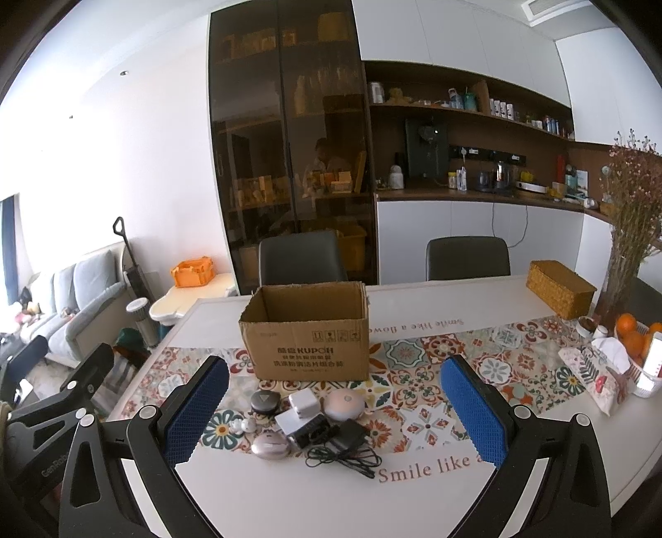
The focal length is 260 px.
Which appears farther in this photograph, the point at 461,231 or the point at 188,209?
the point at 188,209

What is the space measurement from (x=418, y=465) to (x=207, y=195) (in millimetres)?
1889

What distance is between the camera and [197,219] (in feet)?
5.42

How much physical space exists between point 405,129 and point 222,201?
117.1 centimetres

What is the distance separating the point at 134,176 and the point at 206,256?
39.44 inches

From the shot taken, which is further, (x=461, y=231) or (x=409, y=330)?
(x=461, y=231)

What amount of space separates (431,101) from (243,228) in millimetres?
1431

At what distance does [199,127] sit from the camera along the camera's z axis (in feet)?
4.52

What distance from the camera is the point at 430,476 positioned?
280mm

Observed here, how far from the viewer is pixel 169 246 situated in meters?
1.73

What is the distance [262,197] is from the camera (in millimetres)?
1324

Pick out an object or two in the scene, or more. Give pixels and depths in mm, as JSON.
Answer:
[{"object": "cardboard box", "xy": [306, 331], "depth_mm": 426}, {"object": "table", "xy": [414, 497], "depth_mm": 254}]

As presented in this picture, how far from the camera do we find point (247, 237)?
1.42 m

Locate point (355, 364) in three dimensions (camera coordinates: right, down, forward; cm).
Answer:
(3.8, 14.7, 45.6)

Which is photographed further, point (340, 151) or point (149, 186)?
point (149, 186)

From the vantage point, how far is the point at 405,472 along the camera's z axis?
295mm

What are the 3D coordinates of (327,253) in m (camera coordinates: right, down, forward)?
(-0.034, -0.145, 1.155)

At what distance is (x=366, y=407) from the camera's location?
0.42 meters
